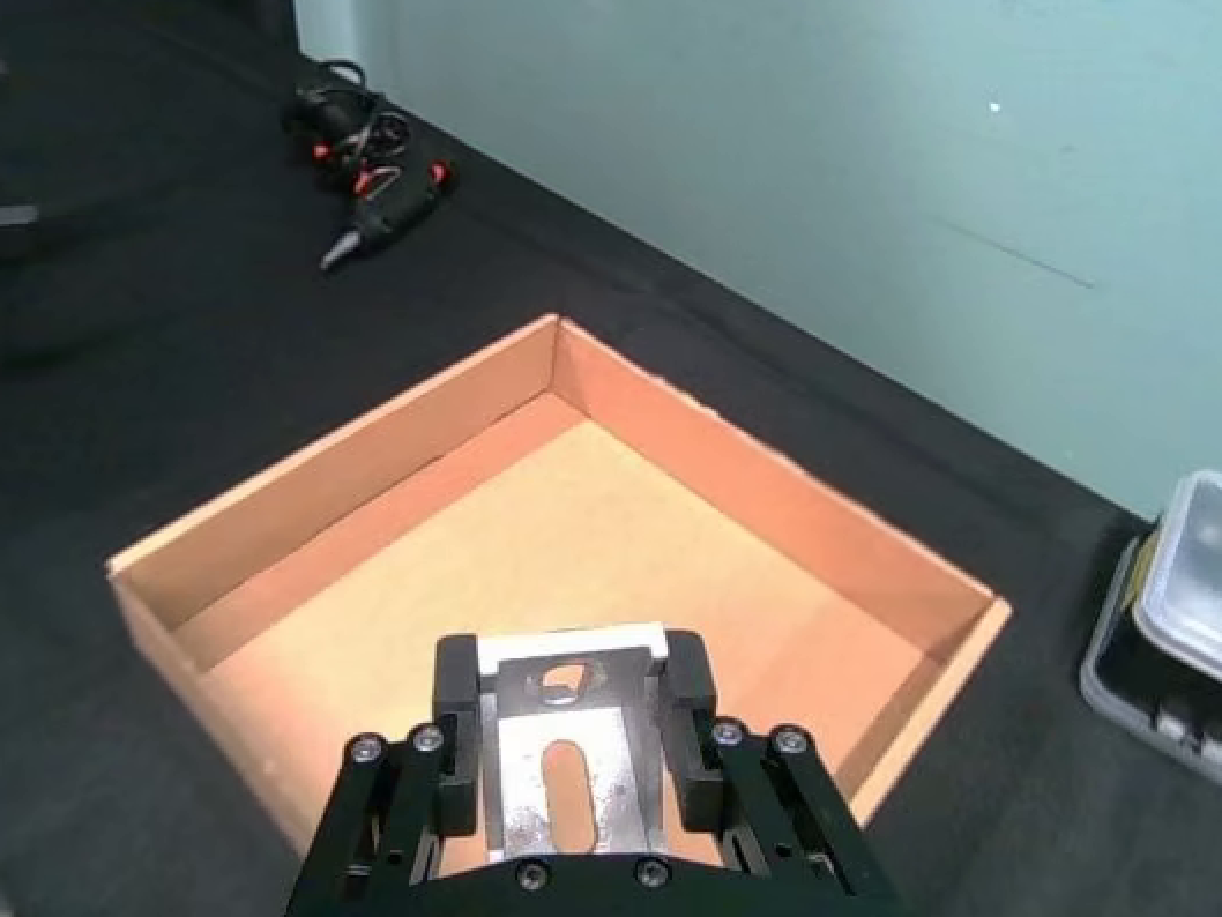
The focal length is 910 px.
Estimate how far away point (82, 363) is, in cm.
40.2
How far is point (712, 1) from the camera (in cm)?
72.8
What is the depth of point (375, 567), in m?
0.327
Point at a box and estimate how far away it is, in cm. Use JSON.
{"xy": [539, 488], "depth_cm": 36.2}
